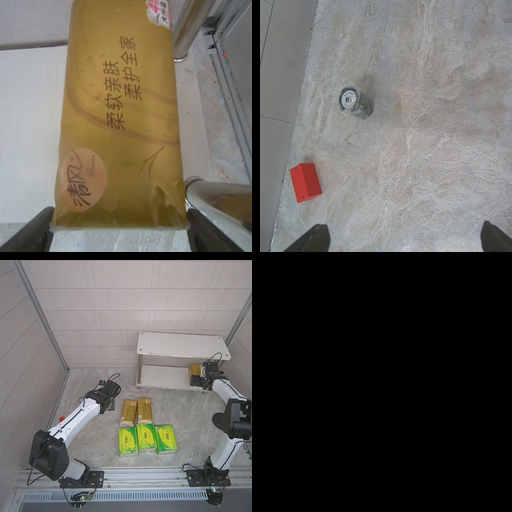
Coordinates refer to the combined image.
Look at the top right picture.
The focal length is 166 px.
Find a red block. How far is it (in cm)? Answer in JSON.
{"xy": [305, 182], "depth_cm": 28.2}
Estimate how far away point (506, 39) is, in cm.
23.3
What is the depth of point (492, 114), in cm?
22.8
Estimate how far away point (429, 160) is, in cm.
24.9
